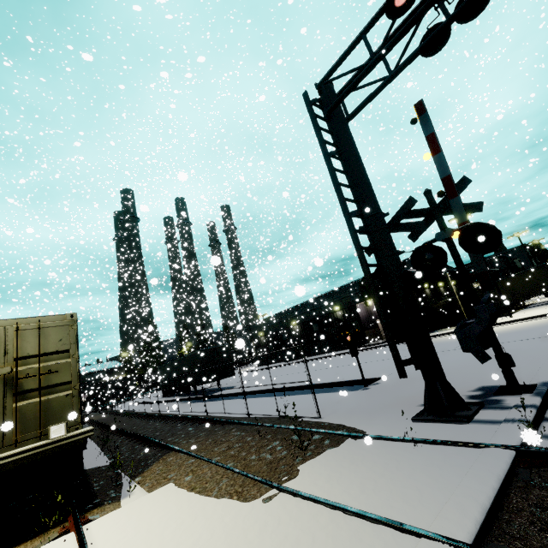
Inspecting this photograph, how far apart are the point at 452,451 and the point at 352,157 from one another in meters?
6.50

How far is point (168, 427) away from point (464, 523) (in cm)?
1239

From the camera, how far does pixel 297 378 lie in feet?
59.2

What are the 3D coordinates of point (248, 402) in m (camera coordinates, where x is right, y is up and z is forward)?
(-1.47, -7.52, 15.98)

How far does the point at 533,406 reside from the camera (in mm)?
4953

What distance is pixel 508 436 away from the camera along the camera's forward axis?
13.5ft

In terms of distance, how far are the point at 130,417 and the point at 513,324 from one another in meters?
28.9

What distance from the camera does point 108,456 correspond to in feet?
32.8

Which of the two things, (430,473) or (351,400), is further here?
(351,400)

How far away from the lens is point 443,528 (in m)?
2.69

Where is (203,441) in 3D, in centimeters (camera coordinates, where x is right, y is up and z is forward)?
(-212, -504, 824)

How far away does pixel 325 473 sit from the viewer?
4449 mm

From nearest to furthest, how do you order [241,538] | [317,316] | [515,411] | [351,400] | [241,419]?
[241,538]
[515,411]
[351,400]
[241,419]
[317,316]

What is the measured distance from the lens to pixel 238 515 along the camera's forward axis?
3867 millimetres

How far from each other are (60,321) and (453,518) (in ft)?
26.2

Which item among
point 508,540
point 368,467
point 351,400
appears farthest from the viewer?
point 351,400

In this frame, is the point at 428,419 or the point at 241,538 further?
the point at 428,419

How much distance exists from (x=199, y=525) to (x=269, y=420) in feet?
16.5

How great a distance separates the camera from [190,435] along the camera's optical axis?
31.4 feet

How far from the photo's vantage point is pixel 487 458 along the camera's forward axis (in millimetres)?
3686

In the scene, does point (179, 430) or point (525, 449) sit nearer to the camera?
point (525, 449)

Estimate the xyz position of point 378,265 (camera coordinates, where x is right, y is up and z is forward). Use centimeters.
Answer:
(269, 23, 702)

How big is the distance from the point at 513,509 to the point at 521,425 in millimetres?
1940
